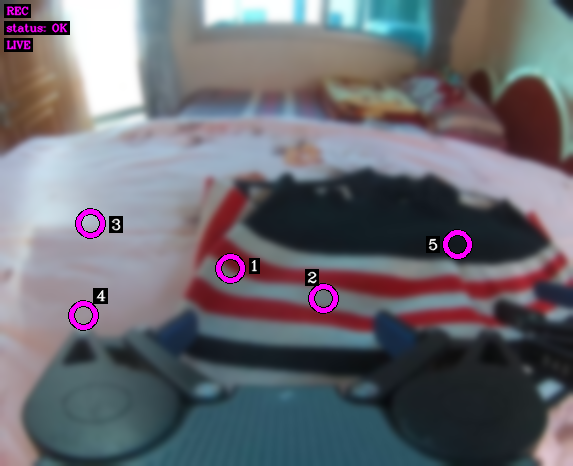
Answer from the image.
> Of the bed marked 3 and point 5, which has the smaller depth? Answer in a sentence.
Point 5 is closest.
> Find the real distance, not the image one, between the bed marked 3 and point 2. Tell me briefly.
26.7 centimeters
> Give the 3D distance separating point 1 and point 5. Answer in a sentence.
They're about 19.9 centimeters apart.
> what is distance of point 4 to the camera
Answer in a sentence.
It's about 17.2 centimeters away.
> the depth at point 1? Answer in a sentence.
It's 18.7 centimeters away.
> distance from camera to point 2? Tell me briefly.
17.6 centimeters or so.
